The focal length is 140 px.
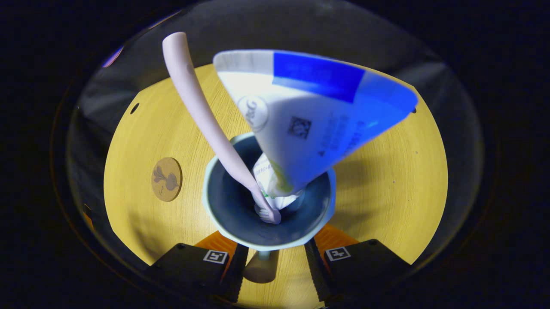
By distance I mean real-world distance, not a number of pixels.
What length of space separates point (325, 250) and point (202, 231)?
17.4 cm

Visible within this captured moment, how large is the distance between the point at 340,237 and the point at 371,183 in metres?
0.125

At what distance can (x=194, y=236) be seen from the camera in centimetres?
15.0

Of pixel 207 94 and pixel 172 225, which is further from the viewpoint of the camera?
pixel 207 94

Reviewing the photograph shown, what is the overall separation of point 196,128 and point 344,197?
261 millimetres

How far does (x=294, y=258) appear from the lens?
0.450 ft

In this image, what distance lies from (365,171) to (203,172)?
236mm

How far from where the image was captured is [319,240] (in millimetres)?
82

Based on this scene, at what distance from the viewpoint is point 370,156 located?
0.571ft

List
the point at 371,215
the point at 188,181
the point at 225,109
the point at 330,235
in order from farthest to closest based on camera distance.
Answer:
1. the point at 225,109
2. the point at 188,181
3. the point at 371,215
4. the point at 330,235

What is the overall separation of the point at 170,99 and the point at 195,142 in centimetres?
20.1

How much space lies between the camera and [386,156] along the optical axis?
0.172m

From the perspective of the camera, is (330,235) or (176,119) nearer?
(330,235)

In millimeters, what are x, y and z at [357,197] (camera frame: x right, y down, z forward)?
(113, 61, 158)

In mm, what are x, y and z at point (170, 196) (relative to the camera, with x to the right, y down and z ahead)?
(-173, 71, 169)

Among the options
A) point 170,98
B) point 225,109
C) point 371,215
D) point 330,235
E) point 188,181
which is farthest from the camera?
point 170,98

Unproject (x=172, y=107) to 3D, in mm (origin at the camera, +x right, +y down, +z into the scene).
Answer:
(-239, -132, 232)

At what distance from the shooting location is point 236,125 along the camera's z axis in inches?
7.95

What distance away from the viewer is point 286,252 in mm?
141

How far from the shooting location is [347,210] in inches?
6.06

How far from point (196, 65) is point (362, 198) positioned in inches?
21.99

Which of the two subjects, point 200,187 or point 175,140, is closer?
point 200,187

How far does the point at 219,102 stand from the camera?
0.221 metres
